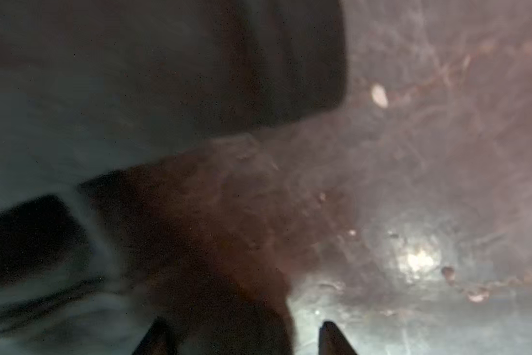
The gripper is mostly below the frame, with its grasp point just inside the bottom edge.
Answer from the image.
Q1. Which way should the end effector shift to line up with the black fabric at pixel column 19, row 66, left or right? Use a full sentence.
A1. To line up with the black fabric at pixel column 19, row 66, the gripper must shift left.

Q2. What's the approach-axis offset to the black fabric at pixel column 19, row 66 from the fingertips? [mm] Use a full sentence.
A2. Projected onto the approach axis, the distance from the fingertips to the black fabric at pixel column 19, row 66 comes to 11mm.

